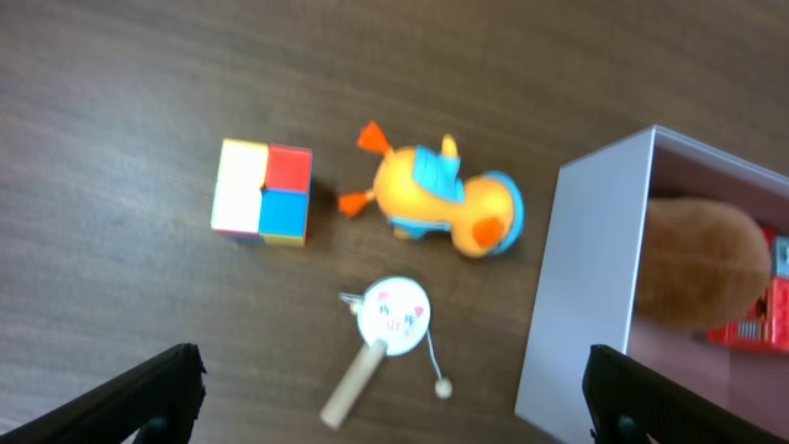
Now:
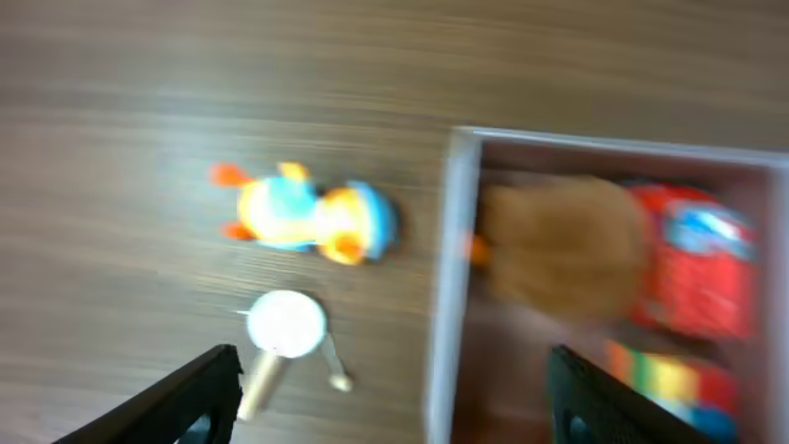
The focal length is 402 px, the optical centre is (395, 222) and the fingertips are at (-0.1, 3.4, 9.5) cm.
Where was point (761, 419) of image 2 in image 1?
out of view
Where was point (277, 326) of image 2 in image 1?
[388, 316]
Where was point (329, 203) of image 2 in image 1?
[476, 187]
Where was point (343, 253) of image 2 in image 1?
[476, 242]
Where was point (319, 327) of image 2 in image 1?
[425, 323]
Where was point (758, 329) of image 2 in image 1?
out of view
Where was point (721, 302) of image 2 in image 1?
out of view
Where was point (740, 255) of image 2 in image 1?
out of view
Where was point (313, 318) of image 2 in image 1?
[423, 313]
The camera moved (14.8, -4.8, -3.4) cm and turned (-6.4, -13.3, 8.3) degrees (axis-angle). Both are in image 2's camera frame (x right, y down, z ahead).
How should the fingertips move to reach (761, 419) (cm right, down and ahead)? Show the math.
Same point in image 1: out of view, so can't triangulate
Estimated depth ≈ 23.1 cm
Right of the camera ≈ 21.3 cm
Down from the camera ≈ 11.5 cm
Offset = (right, down, depth) - fingertips = (21.3, 11.5, 23.1) - (-0.1, 3.4, 9.5) = (21.4, 8.1, 13.6) cm
Between the fingers? no
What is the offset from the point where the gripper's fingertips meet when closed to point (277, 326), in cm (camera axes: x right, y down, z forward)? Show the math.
Same point in image 1: (388, 316)
Lens distortion: small
With the camera's turn undone = (388, 316) rotated by (6.4, 13.3, -8.3) degrees = (492, 265)
Disparity in x = 492 - 277 = 215 px
Pixels from centre = 492 - 395 = 97 px
Depth = (focal length · move right - pixels from centre · move ahead) / disparity = (402 · 14.8 - 97 · (-3.4)) / 215 = (5949.6 - (-329.8)) / 215 = 6279.4 / 215 = 29.2 cm
Right of the camera = (x - centre x) · depth / focal length = (277 - 395) · 29.2 / 402 = -8.6 cm
Down from the camera = (y - centre y) · depth / focal length = (326 - 222) · 29.2 / 402 = 7.6 cm
Offset = (right, down, depth) - fingertips = (-8.6, 7.6, 29.2) - (-0.1, 3.4, 9.5) = (-8.5, 4.2, 19.7) cm
Between the fingers? no
